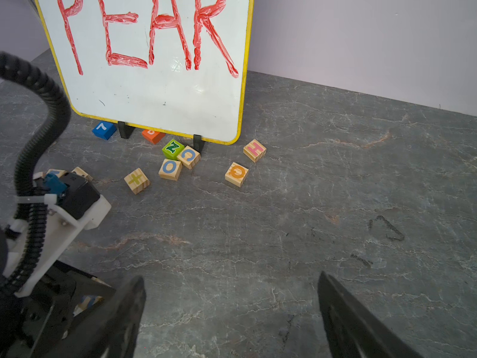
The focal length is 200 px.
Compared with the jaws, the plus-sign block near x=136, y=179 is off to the left.
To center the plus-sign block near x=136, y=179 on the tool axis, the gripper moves 15.7 cm left and 6.7 cm down.
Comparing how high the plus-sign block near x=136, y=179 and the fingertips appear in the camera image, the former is higher.
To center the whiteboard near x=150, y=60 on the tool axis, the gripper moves 13.0 cm left and 9.8 cm up.
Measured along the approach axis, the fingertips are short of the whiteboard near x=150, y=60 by 29.7 cm.
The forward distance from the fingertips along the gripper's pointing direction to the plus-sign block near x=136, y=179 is 23.0 cm.
